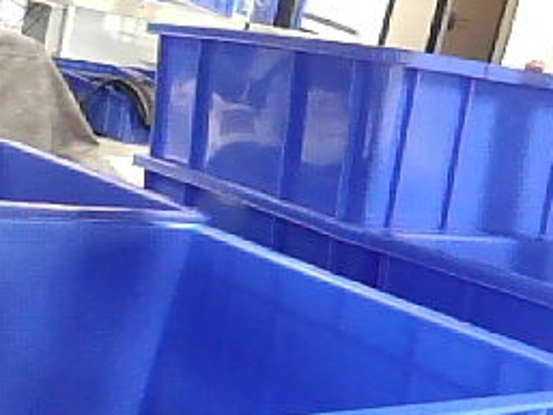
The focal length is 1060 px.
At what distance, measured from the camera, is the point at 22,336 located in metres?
0.70

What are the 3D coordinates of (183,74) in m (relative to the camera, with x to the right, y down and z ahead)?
(-0.099, -0.144, 1.165)

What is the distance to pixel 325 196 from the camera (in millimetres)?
955

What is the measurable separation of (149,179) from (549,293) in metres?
0.64

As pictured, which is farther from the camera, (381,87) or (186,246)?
(381,87)

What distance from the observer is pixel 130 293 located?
72.5 cm

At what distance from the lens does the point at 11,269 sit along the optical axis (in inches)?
27.04

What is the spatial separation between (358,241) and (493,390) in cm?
40.0

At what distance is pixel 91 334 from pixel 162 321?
0.158ft

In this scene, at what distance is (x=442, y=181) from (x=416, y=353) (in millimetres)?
443

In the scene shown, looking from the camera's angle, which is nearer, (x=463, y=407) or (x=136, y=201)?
(x=463, y=407)

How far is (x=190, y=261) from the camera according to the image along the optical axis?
2.354ft

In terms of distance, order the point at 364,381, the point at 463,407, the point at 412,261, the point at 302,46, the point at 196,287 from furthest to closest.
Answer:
the point at 302,46 > the point at 412,261 > the point at 196,287 > the point at 364,381 > the point at 463,407

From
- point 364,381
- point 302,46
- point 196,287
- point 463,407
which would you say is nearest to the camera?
point 463,407

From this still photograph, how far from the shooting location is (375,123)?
0.91m

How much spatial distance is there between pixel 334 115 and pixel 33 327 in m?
0.36

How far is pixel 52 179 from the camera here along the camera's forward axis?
0.93 m

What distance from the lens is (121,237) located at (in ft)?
2.36

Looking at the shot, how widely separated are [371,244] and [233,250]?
223 millimetres

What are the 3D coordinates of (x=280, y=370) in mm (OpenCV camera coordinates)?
(3, 96, 621)

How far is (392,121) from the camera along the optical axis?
91.5cm

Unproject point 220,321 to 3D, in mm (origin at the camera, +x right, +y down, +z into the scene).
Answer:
(-35, 73, 676)

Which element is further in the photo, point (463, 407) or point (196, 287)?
point (196, 287)
